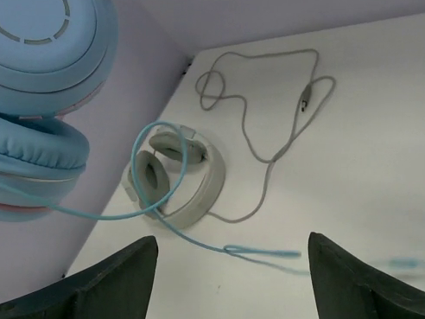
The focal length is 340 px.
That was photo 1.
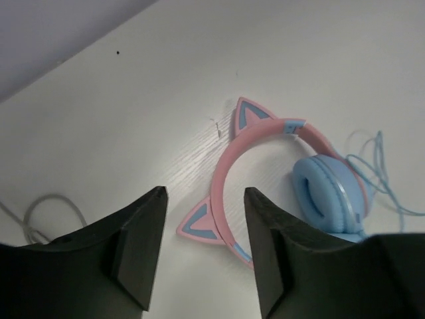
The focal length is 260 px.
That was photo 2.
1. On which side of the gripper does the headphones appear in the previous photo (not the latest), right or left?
left
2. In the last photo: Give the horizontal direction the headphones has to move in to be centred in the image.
left
